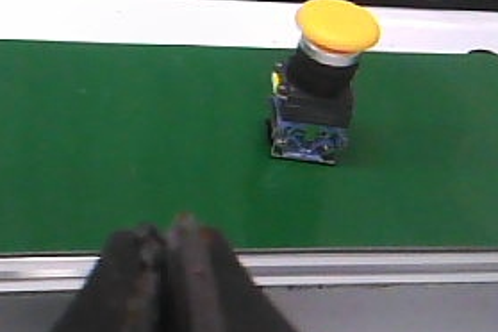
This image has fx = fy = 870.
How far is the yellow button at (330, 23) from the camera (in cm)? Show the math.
Physical size ≈ 3.8 cm
Opposite edges: (296, 15), (379, 36)
Size in pixels = sqrt((379 - 296)^2 + (36 - 15)^2) = 86 px
Distance = focal length * physical size / size in pixels = 870 * 3.8 / 86 = 38.4 cm
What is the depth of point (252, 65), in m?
0.48
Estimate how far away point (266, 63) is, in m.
0.48
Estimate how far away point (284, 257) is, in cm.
37.7
